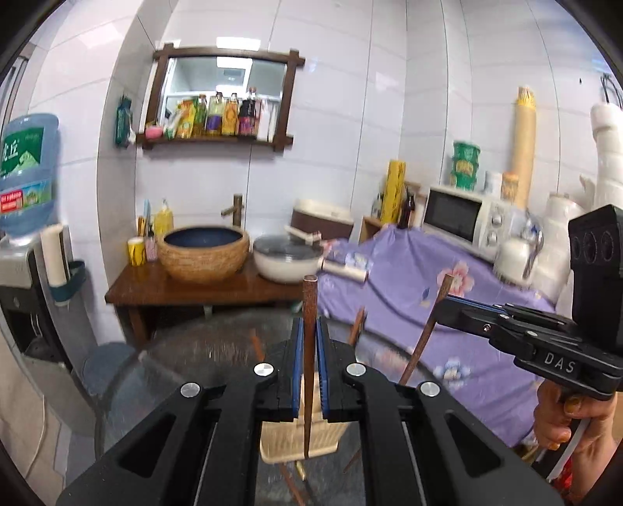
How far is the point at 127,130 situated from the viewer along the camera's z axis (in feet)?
1.976

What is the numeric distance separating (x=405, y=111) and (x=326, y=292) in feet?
4.082

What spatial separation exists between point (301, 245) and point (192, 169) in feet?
2.141

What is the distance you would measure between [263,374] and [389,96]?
1606 mm

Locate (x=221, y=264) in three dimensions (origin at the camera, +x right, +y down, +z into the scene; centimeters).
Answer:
(-31.4, 0.8, 80.4)

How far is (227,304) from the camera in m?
0.806

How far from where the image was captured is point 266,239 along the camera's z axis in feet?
3.221

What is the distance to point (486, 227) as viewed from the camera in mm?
741

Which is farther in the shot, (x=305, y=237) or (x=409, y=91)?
(x=409, y=91)

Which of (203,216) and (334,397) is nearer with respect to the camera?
(334,397)

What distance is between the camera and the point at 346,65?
1.010m

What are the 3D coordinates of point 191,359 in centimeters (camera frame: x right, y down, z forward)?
(-28.4, 23.2, 48.6)

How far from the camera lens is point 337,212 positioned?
1.121 metres

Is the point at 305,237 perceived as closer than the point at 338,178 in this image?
Yes

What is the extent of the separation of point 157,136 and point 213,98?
304mm

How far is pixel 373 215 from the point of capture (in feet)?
4.607

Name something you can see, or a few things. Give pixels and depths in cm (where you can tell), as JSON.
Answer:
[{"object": "beige utensil holder", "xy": [300, 440]}, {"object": "purple flowered cloth", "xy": [421, 280], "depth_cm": 92.5}, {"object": "brown chopstick", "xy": [308, 304], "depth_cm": 11.6}, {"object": "wooden side table", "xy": [195, 288], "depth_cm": 79.0}, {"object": "water dispenser", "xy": [27, 241]}, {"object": "round glass table", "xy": [187, 362]}]

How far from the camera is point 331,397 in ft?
0.227
